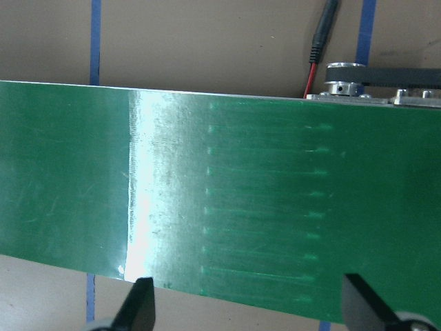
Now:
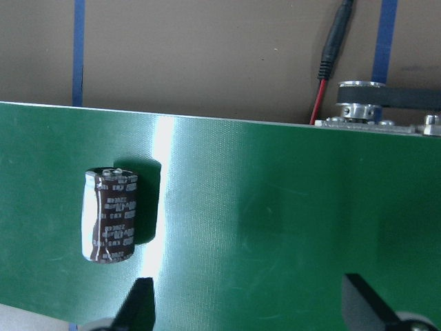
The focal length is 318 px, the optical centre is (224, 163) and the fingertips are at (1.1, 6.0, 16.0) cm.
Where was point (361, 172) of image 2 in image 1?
[343, 137]
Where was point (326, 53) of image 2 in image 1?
[316, 40]
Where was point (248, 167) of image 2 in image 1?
[244, 136]
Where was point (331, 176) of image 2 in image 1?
[318, 142]
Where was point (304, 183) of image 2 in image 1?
[295, 149]
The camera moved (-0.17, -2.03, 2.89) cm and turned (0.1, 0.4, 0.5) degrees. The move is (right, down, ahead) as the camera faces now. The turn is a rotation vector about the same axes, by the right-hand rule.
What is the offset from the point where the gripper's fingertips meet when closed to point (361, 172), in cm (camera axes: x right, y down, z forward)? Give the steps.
In image 1: (343, 137)
Lens distortion: small
With the camera's turn undone = (343, 137) rotated by (-0.1, -0.4, -0.5) degrees = (340, 137)
Parallax in y = 137 - 172 = -35 px
Pixels from centre = 137 - 163 = -26 px
Depth = (focal length * move down - pixels from centre * move ahead) / parallax = (318 * (-2.03) - (-26) * 2.89) / (-35) = (-645.54 - (-75.14)) / (-35) = -570.4 / (-35) = 16.3 cm
Right of the camera = (x - centre x) * depth / focal length = (361 - 224) * 16.3 / 318 = 7.0 cm
Down from the camera = (y - centre y) * depth / focal length = (172 - 163) * 16.3 / 318 = 0.5 cm
Offset = (right, down, depth) - fingertips = (7.0, 0.5, 16.3) - (1.1, 6.0, 16.0) = (5.9, -5.5, 0.3) cm
If I closed now, would that point be between the fingertips? no
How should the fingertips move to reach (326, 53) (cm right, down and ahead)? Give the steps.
In image 1: (316, 40)
Lens distortion: small
With the camera's turn undone = (316, 40) rotated by (-0.1, -0.4, -0.5) degrees = (312, 40)
Parallax in x = 312 - 326 = -14 px
Pixels from centre = 312 - 224 = 88 px
Depth = (focal length * move right - pixels from centre * move ahead) / parallax = (318 * (-0.17) - 88 * 2.89) / (-14) = (-54.06 - 254.32) / (-14) = -308.38 / (-14) = 22.0 cm
Right of the camera = (x - centre x) * depth / focal length = (326 - 224) * 22.0 / 318 = 7.1 cm
Down from the camera = (y - centre y) * depth / focal length = (53 - 163) * 22.0 / 318 = -7.6 cm
Offset = (right, down, depth) - fingertips = (7.1, -7.6, 22.0) - (1.1, 6.0, 16.0) = (6.0, -13.6, 6.0) cm
If I closed now, would that point be between the fingertips? no
